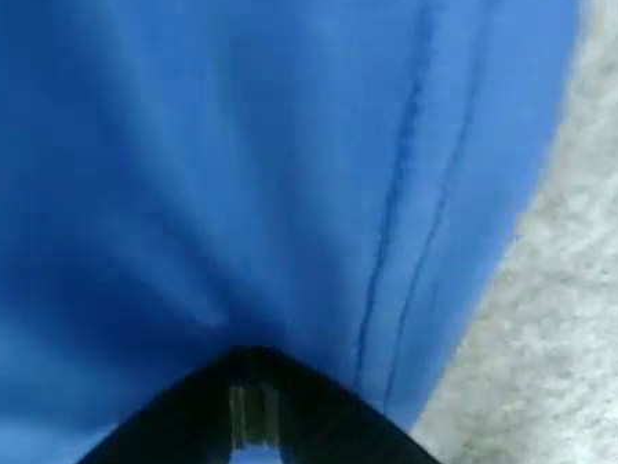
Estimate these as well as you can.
> I'd like the distance from the camera to the blue shirt at (200, 133). Round it. Don't use digits.
three inches
> Compare the depth of the surface at (519, 69) and the surface at (101, 428). Which is farther?
the surface at (101, 428)
> Give an estimate of the distance between the surface at (444, 236) and the surface at (180, 192). Round it. Don't use digits.
two inches
